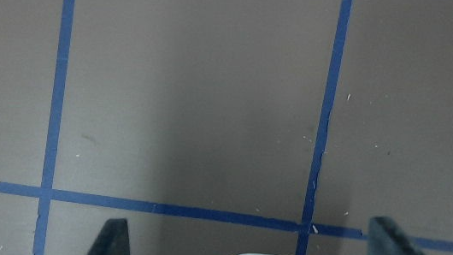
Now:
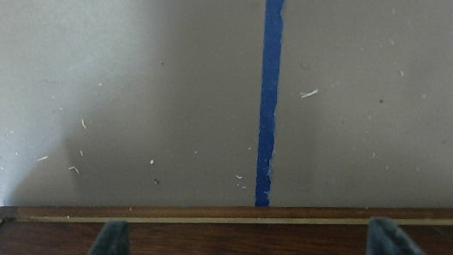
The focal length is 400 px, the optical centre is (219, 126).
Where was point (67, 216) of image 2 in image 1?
out of view
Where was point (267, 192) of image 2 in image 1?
out of view
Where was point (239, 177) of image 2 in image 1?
out of view
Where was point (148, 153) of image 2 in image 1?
out of view
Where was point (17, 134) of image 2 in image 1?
out of view
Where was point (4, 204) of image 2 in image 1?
out of view
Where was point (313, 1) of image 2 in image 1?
out of view
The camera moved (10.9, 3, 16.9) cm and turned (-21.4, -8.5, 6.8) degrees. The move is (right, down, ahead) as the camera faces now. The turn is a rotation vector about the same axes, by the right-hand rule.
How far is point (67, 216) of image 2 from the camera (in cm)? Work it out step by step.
Match in image 1: out of view, so can't triangulate
Depth by eye ≈ 26.2 cm
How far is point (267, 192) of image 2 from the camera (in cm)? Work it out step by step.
Match in image 1: out of view, so can't triangulate
Depth by eye ≈ 26.2 cm
